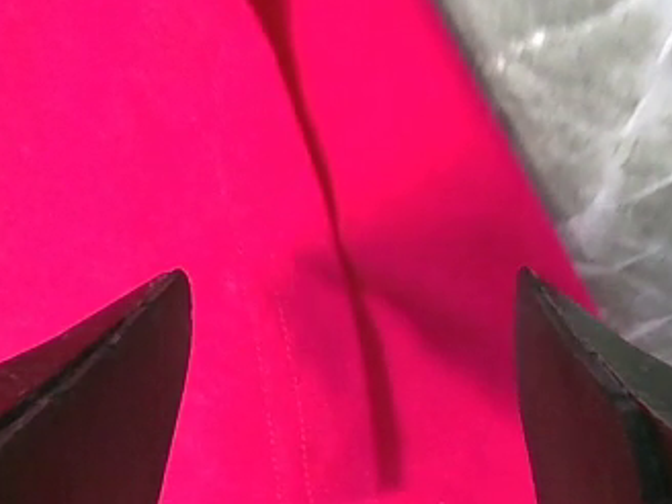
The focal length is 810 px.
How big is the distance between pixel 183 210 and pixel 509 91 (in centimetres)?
7.7

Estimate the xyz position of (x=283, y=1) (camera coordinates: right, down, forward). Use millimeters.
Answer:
(-10, -49, 156)

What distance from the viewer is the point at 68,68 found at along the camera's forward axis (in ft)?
0.59

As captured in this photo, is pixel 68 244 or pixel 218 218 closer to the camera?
pixel 218 218

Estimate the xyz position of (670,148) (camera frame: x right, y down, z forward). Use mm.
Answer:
(61, -19, 142)

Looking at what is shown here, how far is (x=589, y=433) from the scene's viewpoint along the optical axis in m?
0.10

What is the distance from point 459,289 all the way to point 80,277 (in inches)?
3.84

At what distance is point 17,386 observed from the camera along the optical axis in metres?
0.10

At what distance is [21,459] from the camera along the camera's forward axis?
8.5cm

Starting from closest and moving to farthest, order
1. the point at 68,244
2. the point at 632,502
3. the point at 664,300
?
the point at 632,502
the point at 664,300
the point at 68,244

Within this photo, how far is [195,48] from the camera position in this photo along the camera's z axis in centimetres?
16.5

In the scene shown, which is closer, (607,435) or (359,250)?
(607,435)

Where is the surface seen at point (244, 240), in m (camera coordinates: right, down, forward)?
(-0.020, -0.003, 0.179)

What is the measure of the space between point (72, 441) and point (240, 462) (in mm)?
110

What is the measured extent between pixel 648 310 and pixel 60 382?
0.11 meters

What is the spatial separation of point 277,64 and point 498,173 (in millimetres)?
49

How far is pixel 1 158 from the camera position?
200 mm

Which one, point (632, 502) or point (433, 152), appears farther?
point (433, 152)

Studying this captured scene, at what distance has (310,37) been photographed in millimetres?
157

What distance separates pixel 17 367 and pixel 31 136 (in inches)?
4.14

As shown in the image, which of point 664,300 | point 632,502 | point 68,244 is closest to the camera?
point 632,502

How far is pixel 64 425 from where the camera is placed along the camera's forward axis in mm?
95

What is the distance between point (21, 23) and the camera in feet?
0.59
